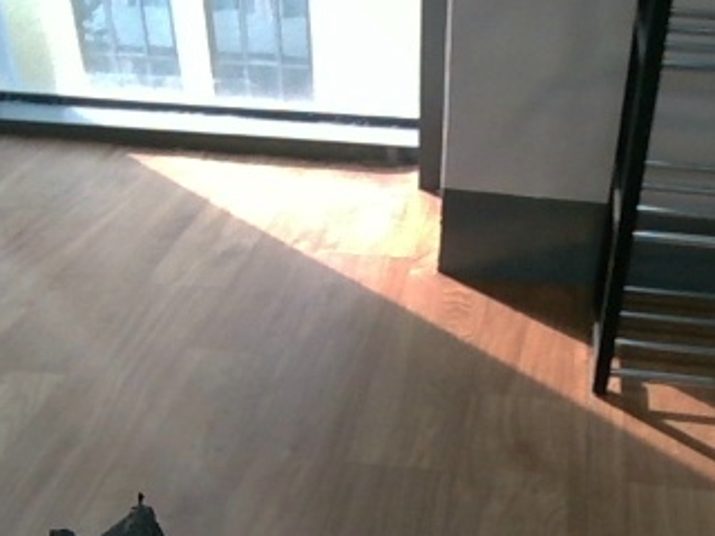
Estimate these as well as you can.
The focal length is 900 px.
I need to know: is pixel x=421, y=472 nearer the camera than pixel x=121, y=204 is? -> yes
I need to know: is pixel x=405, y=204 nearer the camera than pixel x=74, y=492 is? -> no
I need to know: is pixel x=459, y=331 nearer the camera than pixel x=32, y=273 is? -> yes
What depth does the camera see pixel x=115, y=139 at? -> 159 centimetres
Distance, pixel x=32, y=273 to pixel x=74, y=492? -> 44 centimetres
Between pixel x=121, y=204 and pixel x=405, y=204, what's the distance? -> 42 centimetres
